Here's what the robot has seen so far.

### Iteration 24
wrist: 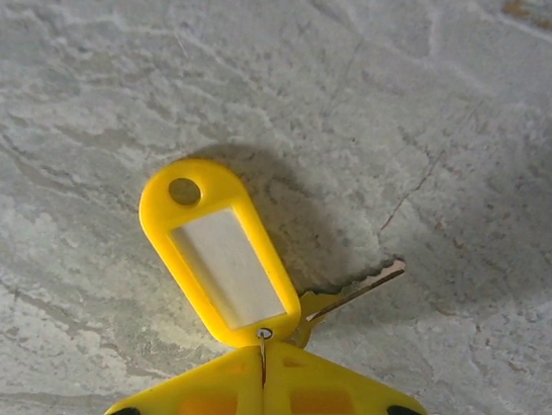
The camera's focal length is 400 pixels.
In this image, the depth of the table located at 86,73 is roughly 0.064 m.
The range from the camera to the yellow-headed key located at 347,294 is 0.094 m.
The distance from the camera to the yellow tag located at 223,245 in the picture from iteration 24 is 0.080 m.

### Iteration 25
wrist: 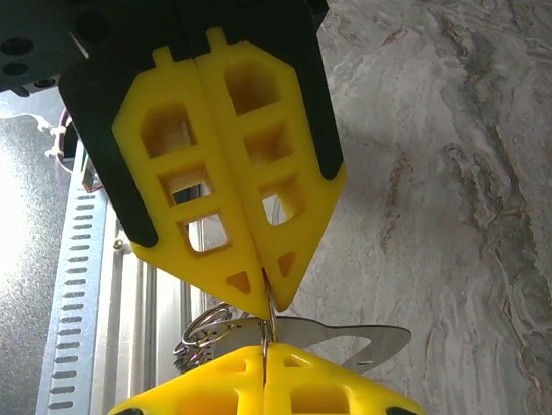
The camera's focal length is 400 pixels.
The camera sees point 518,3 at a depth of 0.584 m.

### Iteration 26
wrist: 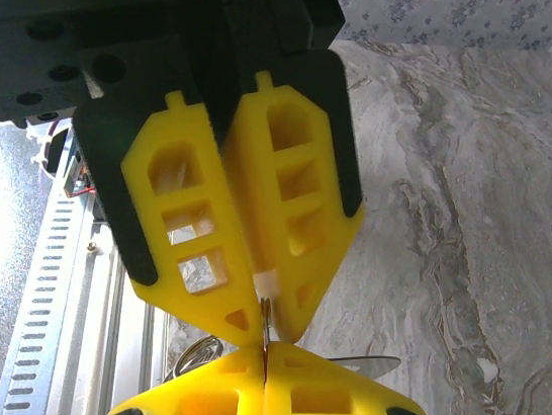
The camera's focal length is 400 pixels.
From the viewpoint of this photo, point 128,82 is 0.077 m away.

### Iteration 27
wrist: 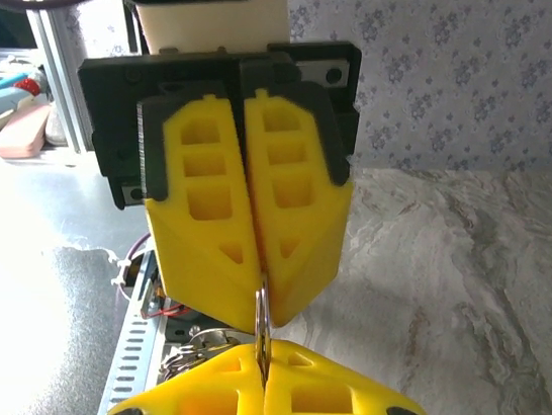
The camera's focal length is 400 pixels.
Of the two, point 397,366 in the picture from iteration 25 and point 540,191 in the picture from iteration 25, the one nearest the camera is point 397,366 in the picture from iteration 25.
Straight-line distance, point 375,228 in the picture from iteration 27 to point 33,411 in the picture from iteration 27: 0.470 m.
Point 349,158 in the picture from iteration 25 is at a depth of 0.422 m.
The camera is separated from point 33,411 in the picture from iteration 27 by 0.355 m.
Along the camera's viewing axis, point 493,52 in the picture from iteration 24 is 0.069 m out.
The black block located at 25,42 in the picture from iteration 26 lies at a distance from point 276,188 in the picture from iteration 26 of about 0.058 m.
